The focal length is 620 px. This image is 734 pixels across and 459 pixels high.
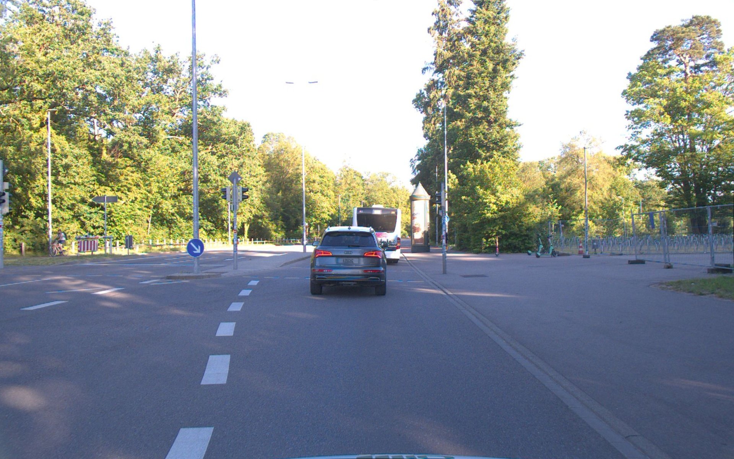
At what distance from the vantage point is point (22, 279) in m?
18.3

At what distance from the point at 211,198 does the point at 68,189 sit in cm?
3003

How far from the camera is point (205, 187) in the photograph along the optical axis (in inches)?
2909

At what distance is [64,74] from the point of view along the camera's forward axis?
2994 cm

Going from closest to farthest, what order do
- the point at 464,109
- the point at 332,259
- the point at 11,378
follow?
the point at 11,378 < the point at 332,259 < the point at 464,109

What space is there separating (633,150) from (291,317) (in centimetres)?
6747

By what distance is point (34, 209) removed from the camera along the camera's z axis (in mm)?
46301

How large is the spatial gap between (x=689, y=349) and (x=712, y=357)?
53cm

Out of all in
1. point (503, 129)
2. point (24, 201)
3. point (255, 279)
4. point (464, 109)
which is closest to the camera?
point (255, 279)

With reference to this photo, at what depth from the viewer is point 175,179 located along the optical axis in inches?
2550

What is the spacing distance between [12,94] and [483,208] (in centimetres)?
2929

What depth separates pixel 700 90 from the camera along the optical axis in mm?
59769

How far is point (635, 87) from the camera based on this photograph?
6146cm

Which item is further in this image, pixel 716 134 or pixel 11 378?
pixel 716 134

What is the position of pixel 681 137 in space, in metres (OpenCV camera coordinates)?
(31.02, -8.50, 62.15)

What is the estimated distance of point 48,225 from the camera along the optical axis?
46.0 meters

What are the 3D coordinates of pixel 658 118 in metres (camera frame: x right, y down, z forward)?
(28.53, -10.23, 61.70)

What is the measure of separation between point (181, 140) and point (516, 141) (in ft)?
133

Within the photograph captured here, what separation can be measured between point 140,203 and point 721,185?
5606cm

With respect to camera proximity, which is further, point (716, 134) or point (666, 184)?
point (666, 184)

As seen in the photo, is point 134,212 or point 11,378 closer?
point 11,378

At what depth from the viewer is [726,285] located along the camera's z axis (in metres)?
14.1

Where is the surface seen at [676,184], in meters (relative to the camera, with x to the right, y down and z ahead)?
(31.90, -4.15, 65.01)
